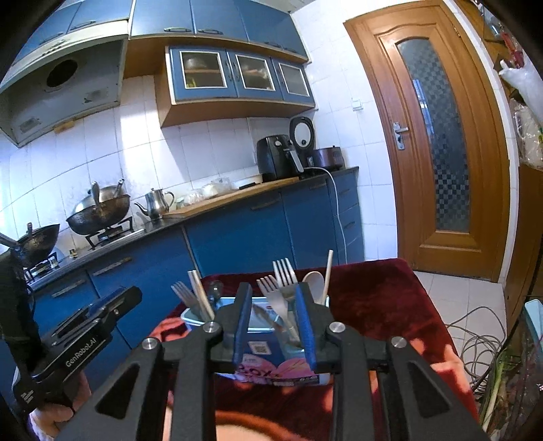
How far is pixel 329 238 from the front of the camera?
1229 millimetres

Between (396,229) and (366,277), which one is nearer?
(366,277)

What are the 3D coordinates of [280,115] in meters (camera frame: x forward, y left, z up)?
(1.472, -0.069, 0.963)

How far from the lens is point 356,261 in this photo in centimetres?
149.0

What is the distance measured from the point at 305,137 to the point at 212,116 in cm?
71.4

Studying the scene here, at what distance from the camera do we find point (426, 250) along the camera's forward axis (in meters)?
1.144

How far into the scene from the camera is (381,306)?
325 mm

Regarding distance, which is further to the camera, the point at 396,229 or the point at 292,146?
the point at 396,229

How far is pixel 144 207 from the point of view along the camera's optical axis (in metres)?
0.986

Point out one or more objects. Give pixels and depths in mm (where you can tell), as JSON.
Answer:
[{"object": "pale spoon", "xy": [314, 280]}, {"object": "holder", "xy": [267, 339], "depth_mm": 197}]

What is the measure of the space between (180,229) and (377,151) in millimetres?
1294

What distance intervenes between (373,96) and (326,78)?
40.8 cm

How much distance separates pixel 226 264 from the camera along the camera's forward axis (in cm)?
79.4

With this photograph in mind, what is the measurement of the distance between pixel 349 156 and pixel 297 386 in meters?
1.504

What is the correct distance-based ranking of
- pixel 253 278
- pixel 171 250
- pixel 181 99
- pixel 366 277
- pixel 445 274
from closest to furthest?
pixel 366 277, pixel 253 278, pixel 171 250, pixel 181 99, pixel 445 274

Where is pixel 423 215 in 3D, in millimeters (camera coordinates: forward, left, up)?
(1101, -996, 133)

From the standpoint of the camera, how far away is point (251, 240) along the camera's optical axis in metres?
0.863

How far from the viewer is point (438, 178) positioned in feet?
3.092
